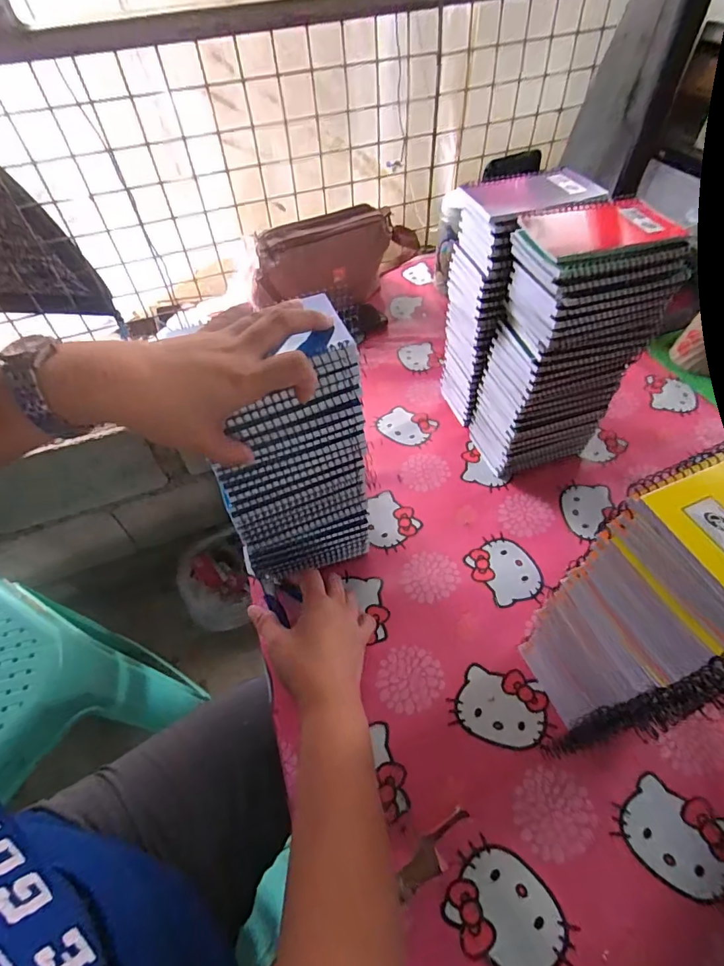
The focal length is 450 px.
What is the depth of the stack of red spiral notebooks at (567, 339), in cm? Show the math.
Edges: (645, 203), (490, 468)
Real size ~ 36.0 cm
Size in the image = sqrt((645 - 490)**2 + (468 - 203)**2) = 307 px
Depth = focal length * real size / size in the image = 450 * 36.0 / 307 = 52.8 cm
